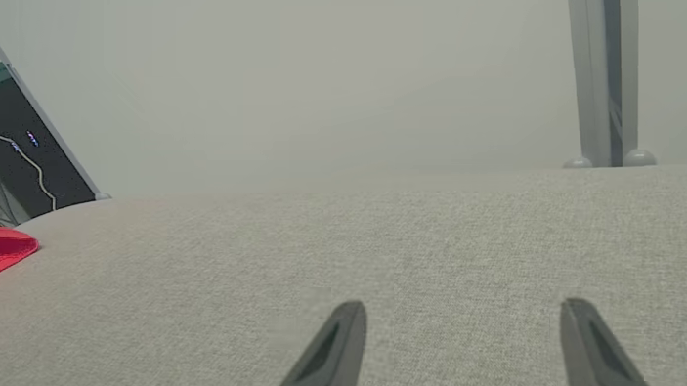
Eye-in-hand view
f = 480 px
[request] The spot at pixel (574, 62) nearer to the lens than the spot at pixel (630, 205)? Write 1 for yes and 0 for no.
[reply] 0
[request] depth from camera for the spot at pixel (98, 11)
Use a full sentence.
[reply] From where the picture was taken, the spot at pixel (98, 11) is about 32.9 inches away.
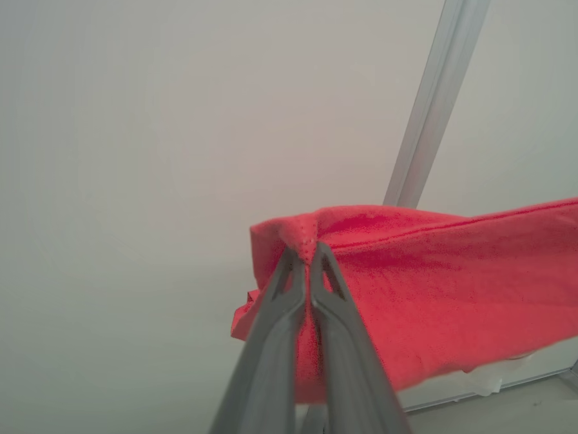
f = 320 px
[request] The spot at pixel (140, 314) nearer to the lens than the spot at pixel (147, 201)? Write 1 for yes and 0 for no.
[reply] 0
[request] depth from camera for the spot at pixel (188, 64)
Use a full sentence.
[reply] From where the picture was taken, the spot at pixel (188, 64) is about 11.4 inches away.
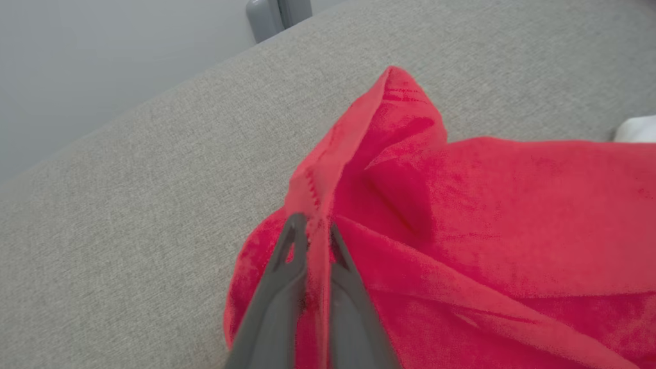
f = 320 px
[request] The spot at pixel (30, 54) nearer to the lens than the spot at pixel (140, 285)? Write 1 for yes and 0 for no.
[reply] 0
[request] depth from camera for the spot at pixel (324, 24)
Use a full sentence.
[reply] From where the picture was taken, the spot at pixel (324, 24) is about 10.1 inches away.
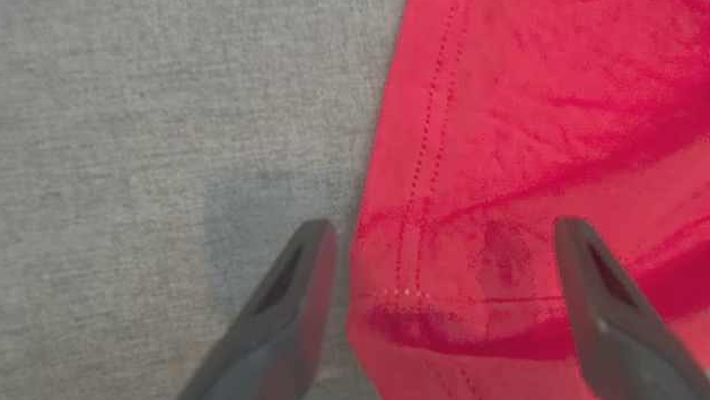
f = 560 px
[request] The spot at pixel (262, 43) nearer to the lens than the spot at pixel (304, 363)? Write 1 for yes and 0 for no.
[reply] 0
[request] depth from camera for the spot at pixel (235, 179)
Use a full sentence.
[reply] From where the picture was taken, the spot at pixel (235, 179) is about 5.5 inches away.
